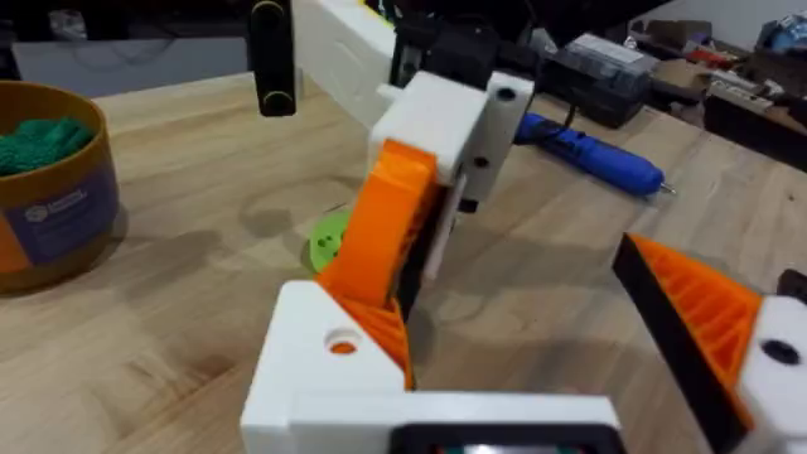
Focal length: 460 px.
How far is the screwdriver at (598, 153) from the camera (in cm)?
59.5
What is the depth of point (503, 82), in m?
0.19
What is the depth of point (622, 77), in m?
0.75
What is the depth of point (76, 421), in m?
0.26
